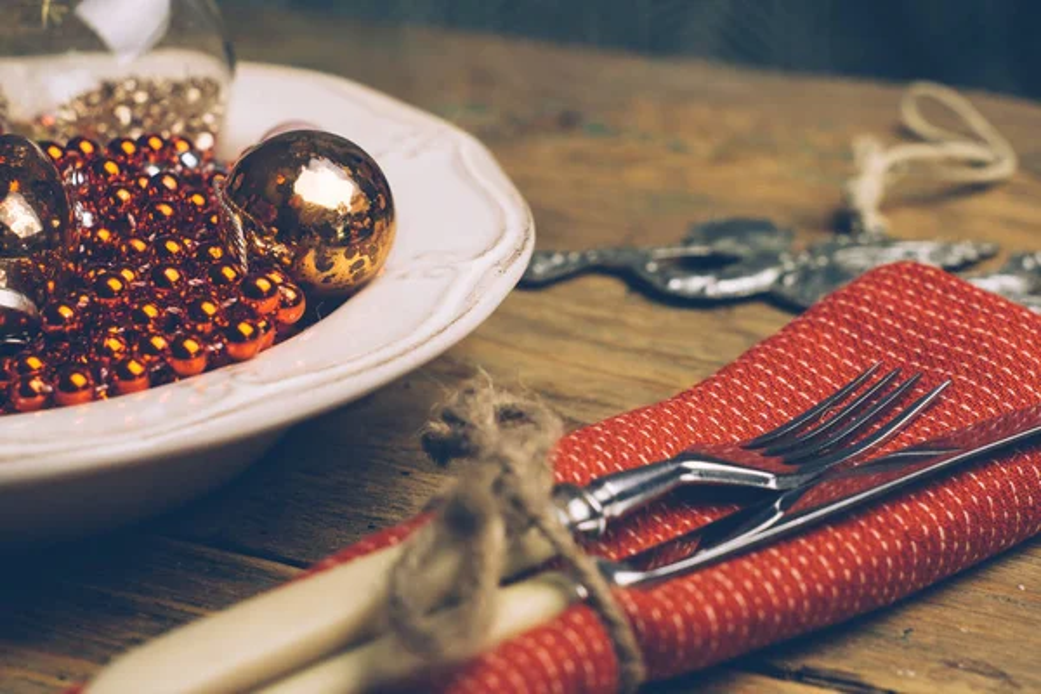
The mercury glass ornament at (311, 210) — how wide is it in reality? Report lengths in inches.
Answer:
Approx. 1.8 in.
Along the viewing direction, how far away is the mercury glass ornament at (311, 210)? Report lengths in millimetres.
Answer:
Approx. 452 mm.
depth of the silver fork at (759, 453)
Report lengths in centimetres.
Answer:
Approx. 40.8 cm.
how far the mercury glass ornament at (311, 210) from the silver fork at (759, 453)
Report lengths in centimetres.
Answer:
Approx. 13.4 cm.
